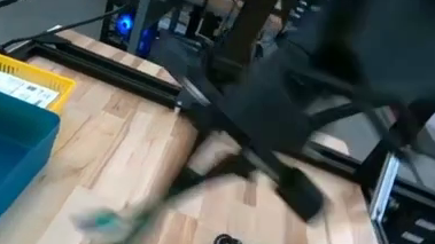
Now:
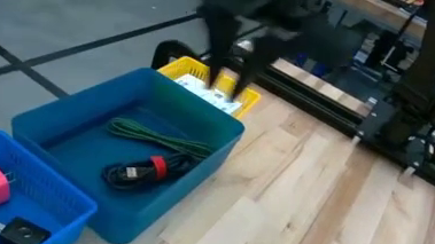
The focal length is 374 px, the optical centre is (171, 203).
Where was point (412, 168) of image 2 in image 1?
[228, 128]
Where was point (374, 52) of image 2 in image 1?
[190, 23]
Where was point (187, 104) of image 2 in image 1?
out of view
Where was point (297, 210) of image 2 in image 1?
[132, 188]
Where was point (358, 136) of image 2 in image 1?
[178, 107]
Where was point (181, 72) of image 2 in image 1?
out of view
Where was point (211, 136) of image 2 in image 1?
[28, 134]
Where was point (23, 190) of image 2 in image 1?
out of view
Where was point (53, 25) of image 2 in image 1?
out of view
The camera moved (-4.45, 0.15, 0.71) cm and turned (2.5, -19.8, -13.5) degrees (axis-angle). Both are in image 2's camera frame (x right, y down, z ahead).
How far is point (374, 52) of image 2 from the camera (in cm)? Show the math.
Same point in image 1: (190, 23)
Lens distortion: small
Without the rotation = (190, 23) rotated by (-2.5, 19.8, 13.5) degrees = (370, 52)
Disparity in x = 370 - 374 = -4 px, too small to triangulate
Depth by eye ~ 283.2 cm
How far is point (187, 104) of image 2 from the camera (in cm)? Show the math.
Same point in image 1: out of view, so can't triangulate
Depth by eye ~ 55.0 cm
